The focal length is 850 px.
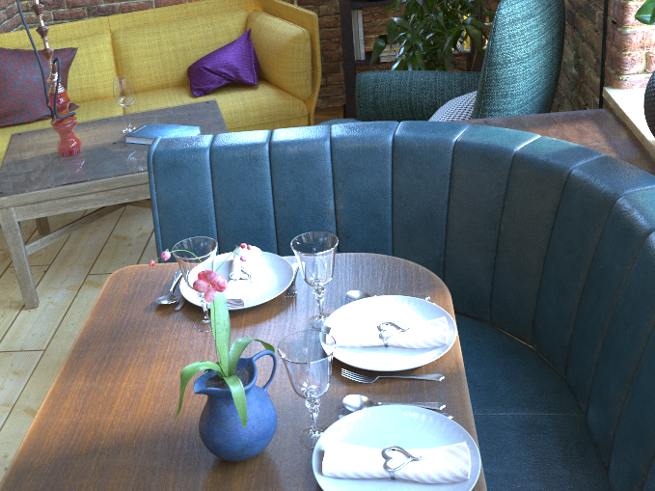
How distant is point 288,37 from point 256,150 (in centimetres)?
188

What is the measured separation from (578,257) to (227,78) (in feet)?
8.77

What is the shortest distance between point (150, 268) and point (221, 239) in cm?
36

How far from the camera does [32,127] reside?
409 cm

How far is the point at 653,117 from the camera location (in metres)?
1.98

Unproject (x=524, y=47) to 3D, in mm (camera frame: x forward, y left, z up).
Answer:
(2477, -555, 564)

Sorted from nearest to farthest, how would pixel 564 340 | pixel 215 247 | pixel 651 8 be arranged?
pixel 215 247 < pixel 651 8 < pixel 564 340

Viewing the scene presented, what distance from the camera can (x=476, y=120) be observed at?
246cm

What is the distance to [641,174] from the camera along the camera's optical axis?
1964 millimetres

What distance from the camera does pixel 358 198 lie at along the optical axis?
93.3 inches

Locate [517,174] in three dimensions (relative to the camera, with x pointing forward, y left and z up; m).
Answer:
(2.16, -0.47, 0.18)

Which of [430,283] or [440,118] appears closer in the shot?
[430,283]

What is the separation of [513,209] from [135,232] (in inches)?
83.6

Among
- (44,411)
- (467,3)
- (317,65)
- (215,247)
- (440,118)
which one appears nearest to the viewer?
(44,411)

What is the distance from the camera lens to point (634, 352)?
170 cm

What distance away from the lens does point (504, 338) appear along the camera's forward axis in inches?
88.7

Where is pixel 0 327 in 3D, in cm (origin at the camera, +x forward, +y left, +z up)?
(318, 126, -32)

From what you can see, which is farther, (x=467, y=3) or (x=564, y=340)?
(x=467, y=3)

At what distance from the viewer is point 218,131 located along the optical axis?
3.42 metres

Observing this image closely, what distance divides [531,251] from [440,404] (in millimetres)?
712

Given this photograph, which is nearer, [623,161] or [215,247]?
[215,247]

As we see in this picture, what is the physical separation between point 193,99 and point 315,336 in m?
2.99

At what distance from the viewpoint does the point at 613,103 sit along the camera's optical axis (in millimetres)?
2424
